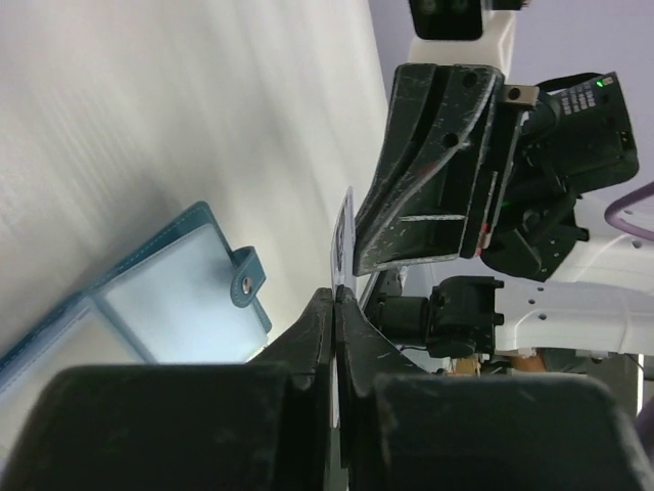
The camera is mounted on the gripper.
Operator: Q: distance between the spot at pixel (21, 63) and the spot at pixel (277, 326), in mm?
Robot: Best guess: 229 mm.
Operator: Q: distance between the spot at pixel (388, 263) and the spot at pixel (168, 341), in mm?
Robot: Best guess: 121 mm.
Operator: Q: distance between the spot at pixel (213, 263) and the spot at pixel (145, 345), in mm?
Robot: Best guess: 52 mm.
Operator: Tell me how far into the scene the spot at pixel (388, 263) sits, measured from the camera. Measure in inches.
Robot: 7.6 in.
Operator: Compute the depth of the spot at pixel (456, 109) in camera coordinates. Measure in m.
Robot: I'd say 0.200 m.
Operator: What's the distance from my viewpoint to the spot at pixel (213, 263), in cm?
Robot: It's 21.4 cm away.
